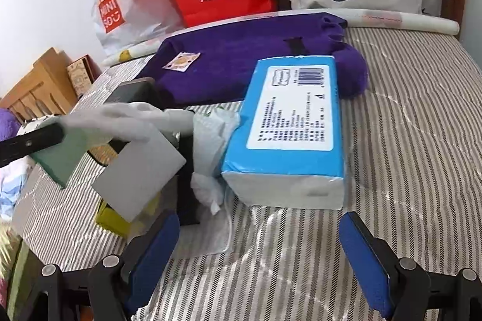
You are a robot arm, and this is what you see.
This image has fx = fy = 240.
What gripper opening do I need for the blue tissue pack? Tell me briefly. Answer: Close to 87 millimeters.
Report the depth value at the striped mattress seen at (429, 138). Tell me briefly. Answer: About 216 millimeters.
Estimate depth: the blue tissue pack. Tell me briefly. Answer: 183 millimeters.
